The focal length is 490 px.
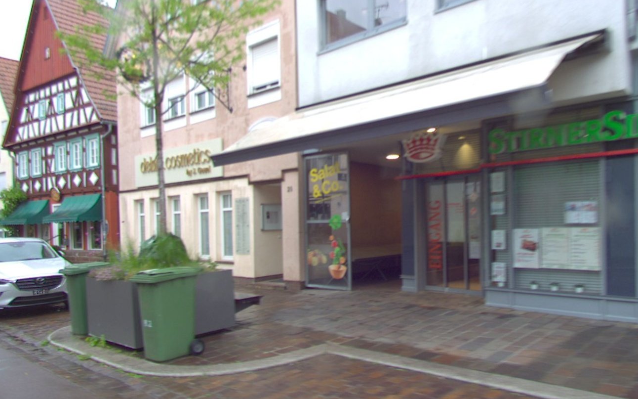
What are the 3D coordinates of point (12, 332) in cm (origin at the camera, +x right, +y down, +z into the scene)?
(-518, 221, 882)

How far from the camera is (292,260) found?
37.5 feet

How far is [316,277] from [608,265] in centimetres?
666

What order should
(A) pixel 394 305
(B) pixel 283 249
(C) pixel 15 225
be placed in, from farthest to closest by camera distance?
(C) pixel 15 225
(B) pixel 283 249
(A) pixel 394 305

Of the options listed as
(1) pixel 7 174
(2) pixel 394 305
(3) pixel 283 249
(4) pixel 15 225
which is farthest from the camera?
(1) pixel 7 174

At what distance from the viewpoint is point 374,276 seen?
43.5ft

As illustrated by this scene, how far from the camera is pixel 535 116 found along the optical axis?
7.46 m

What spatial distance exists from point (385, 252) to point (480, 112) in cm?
750

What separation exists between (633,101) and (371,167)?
782 cm

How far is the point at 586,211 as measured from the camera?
668 cm

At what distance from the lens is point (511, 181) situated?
24.4 feet

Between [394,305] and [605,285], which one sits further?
[394,305]

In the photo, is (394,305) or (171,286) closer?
(171,286)

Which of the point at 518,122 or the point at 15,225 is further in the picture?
the point at 15,225

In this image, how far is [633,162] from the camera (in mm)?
6228

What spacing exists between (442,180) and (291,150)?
3563mm

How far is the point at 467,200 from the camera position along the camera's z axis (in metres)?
9.11

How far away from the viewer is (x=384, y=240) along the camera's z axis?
14.0 meters

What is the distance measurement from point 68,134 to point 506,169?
21.1 meters

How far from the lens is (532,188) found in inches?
294

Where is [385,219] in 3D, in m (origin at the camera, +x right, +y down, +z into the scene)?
(1.92, 0.56, 14.01)

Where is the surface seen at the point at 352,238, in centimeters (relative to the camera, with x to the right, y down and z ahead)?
(88, 97, 1273)

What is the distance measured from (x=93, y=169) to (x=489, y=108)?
66.4 ft
